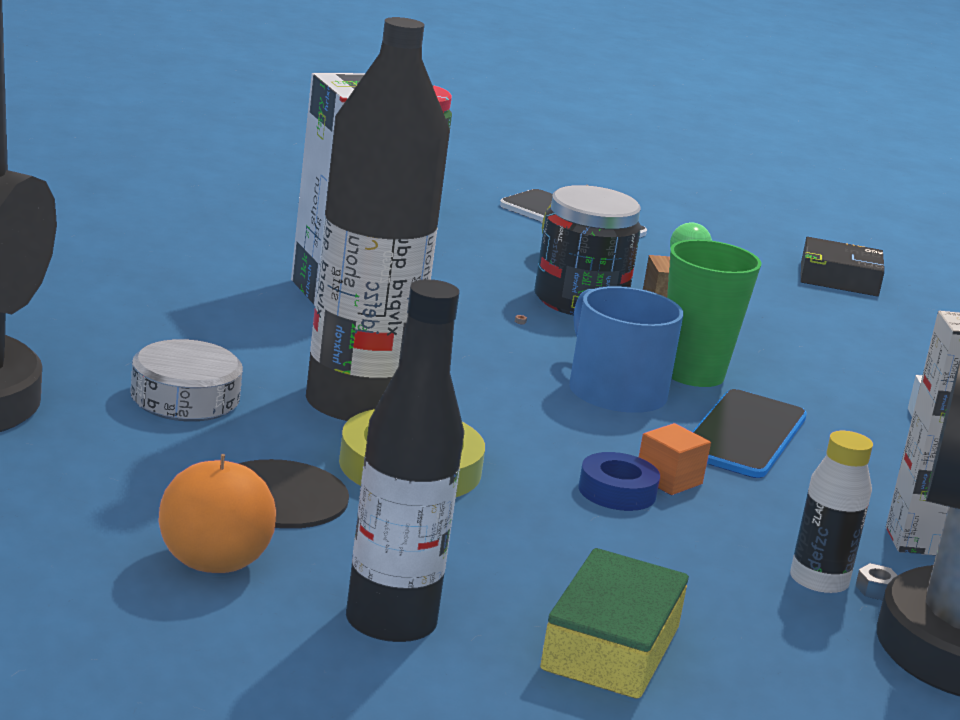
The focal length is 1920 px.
Query: dist the bottle at pixel (x=834, y=515) to the cube at pixel (x=676, y=457)? Use meters. Just the number.
Result: 0.16
Query: At what distance from the camera does the point at (x=191, y=403) appear? Use meters. Just the number.
Result: 1.47
Query: What distance separates the bottle at pixel (x=834, y=515) from the camera? Use meters. Just the number.
Result: 1.34
